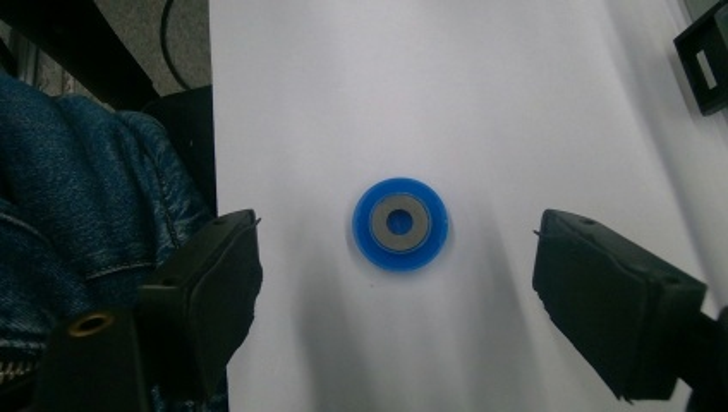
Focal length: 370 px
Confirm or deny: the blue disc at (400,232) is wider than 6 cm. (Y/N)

N

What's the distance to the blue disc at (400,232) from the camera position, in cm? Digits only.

11.5

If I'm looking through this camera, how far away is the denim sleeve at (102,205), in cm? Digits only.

18.5

